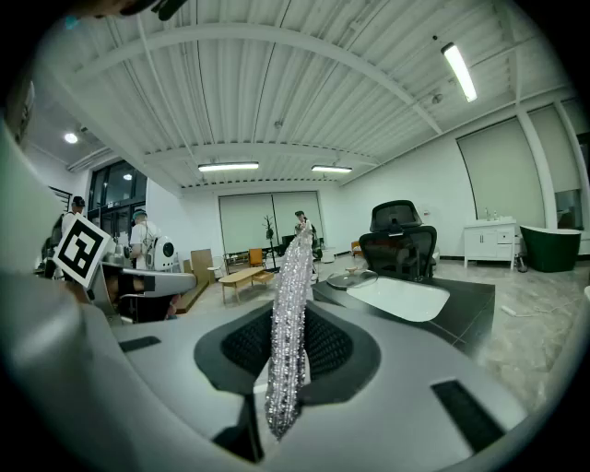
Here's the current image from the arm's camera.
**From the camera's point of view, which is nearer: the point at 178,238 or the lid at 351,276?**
The nearer one is the lid at 351,276.

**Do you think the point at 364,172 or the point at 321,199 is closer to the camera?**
Should be the point at 364,172.

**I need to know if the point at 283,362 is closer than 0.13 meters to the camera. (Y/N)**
Y

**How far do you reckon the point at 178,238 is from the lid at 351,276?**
The distance is about 4.56 meters.

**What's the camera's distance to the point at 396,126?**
The point at 396,126 sits about 2.00 meters away.

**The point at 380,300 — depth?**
0.50 meters, roughly.

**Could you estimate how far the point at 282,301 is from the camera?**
The depth is 0.09 meters.

